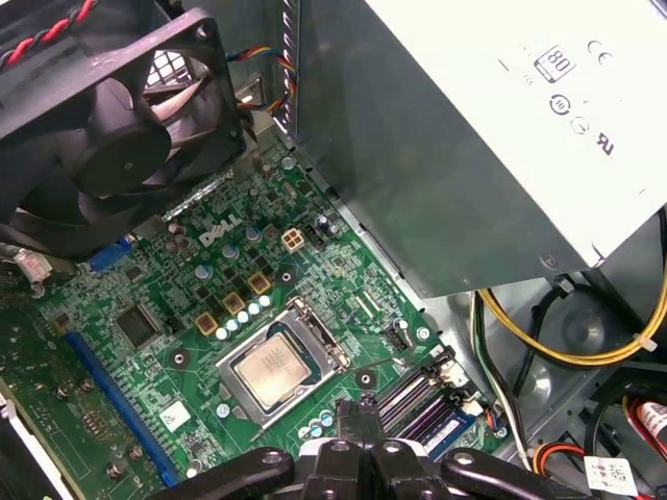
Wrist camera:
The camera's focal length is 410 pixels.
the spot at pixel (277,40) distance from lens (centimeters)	18.3
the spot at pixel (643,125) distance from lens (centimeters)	12.1
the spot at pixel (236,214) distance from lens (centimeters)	24.8
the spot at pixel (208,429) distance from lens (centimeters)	22.6
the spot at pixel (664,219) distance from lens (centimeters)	18.7
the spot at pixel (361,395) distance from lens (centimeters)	23.8
